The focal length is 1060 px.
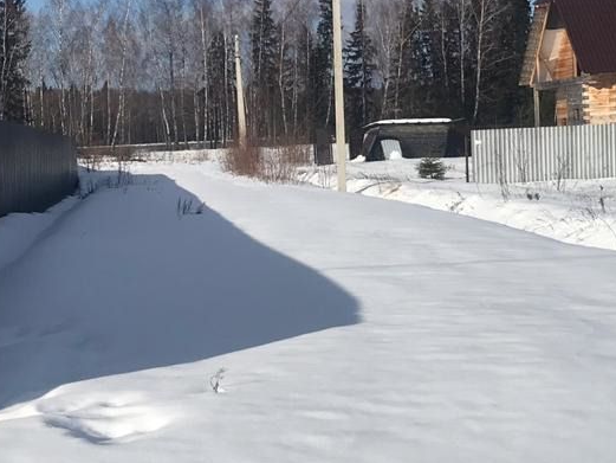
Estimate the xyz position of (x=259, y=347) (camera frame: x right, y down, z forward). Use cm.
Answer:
(-28, 69, 647)

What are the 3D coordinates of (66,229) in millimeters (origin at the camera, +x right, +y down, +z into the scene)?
(-3560, -55, 16227)

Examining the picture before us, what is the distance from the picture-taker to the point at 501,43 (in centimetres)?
6004

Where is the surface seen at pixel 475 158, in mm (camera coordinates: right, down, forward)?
(4363, -1907, 27312)

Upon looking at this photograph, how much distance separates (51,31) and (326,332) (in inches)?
2311

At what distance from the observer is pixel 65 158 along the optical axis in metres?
29.1

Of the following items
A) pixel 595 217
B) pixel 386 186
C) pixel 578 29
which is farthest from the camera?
pixel 578 29

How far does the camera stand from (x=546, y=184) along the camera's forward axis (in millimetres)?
26268

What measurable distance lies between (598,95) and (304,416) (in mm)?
31152

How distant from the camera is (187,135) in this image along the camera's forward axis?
237 ft

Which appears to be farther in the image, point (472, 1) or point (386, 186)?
point (472, 1)

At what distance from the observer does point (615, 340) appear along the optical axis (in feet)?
20.1

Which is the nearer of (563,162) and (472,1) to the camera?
(563,162)

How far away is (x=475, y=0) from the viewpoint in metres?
61.2

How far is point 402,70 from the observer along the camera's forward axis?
6182cm

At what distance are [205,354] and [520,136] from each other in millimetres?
21897

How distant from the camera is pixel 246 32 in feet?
221

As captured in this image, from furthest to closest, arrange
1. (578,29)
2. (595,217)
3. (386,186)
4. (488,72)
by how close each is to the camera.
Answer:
(488,72), (578,29), (386,186), (595,217)

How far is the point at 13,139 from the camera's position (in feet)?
61.3

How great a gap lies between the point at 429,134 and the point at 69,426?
133ft

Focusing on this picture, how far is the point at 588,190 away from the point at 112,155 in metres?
33.9

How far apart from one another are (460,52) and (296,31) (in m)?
11.0
